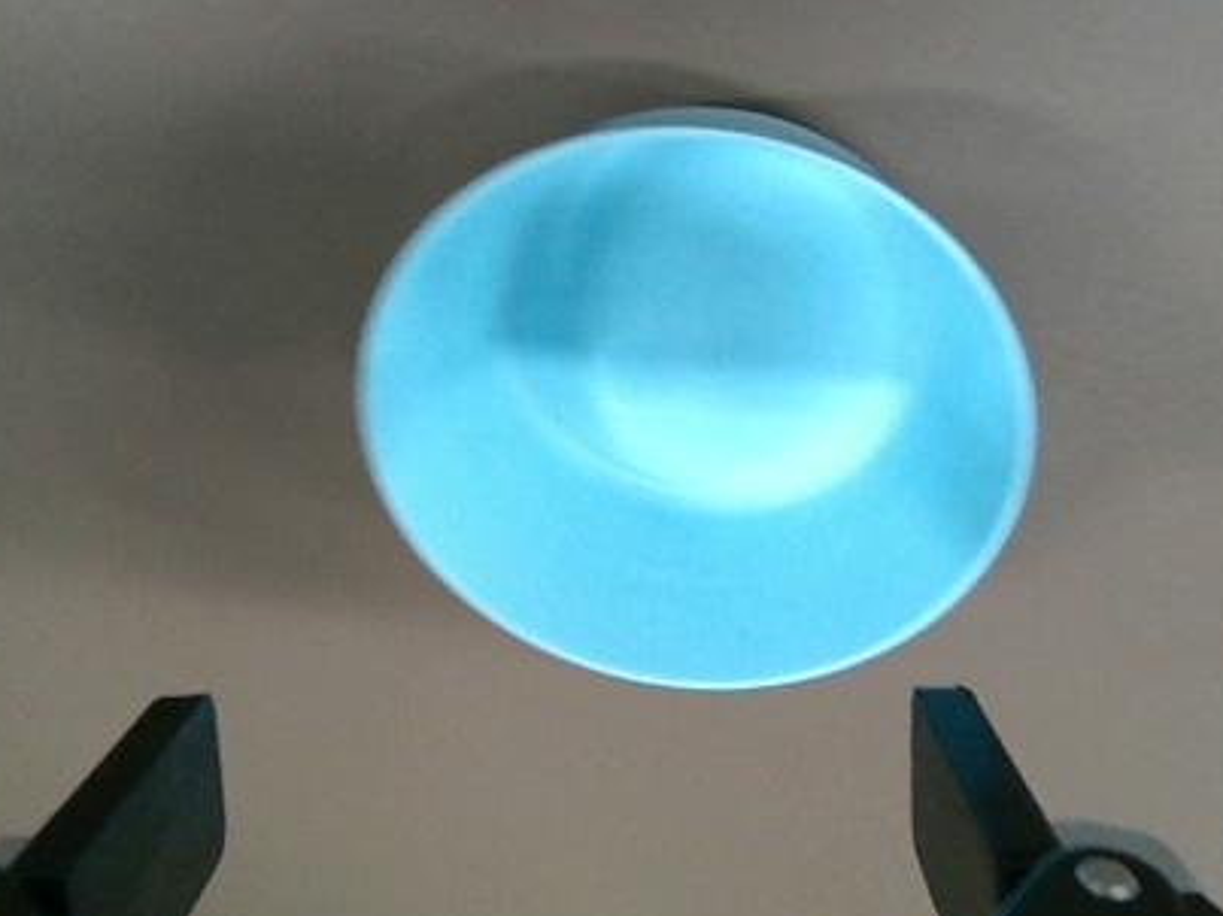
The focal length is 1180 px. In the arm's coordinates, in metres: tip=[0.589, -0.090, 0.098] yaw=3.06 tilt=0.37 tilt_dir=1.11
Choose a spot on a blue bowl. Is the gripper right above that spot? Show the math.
Blue bowl: pixel (702, 395)
Going straight down, the gripper lands at: (655, 361)
Gap right in the image: about 0.010 m
Gap up in the image: about -0.007 m
Image right, in the arm's axes = (cos(yaw), sin(yaw)) = (cos(3.06), sin(3.06)) = (-0.997, 0.082)
Image up, in the arm's axes = (-sin(yaw), cos(yaw)) = (-0.082, -0.997)
Move = gap right * image right + gap up * image up = 0.010 * (-0.997, 0.082) + (-0.007) * (-0.082, -0.997) = (-0.009, 0.008) m
Goal = tip + move = (0.589, -0.090) + (-0.009, 0.008) = (0.580, -0.082) m
Length of the move = sqrt((-0.009)^2 + 0.008^2) = 0.012 m
Lined up (within 0.02 m)? 0.012 < 0.02, so yes
